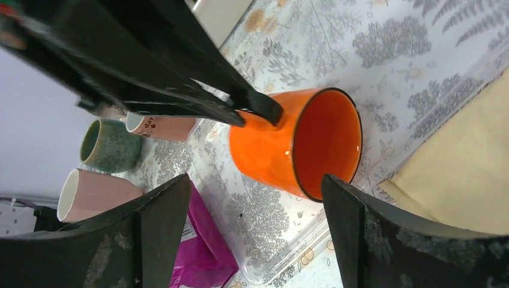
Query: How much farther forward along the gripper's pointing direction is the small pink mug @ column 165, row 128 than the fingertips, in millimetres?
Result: That'd be 185mm.
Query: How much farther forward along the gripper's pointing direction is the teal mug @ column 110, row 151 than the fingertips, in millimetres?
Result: That'd be 222mm.
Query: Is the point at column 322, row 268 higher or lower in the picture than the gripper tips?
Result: In the picture, the point at column 322, row 268 appears lower than the gripper tips.
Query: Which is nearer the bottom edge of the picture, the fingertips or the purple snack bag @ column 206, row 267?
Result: The purple snack bag @ column 206, row 267 is nearer the bottom of the picture than the fingertips.
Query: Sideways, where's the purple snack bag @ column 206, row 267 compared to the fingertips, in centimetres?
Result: Just about 4.9cm left.
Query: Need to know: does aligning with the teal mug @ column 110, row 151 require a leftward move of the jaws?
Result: Yes
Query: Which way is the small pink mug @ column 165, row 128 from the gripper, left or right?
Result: Left, judging by the image.
